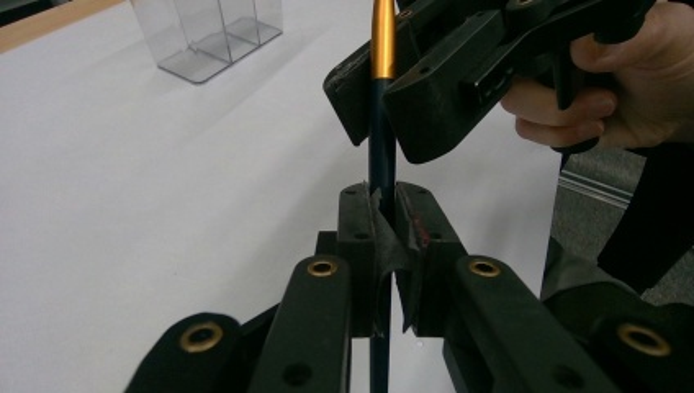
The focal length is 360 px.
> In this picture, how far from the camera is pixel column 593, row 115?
16.6 centimetres.
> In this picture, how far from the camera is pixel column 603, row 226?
102.8 centimetres.
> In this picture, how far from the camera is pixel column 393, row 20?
9.6 centimetres.
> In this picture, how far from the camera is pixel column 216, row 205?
23.5 centimetres.
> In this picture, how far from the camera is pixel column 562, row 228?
101.8 centimetres.
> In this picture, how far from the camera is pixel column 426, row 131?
8.7 centimetres.
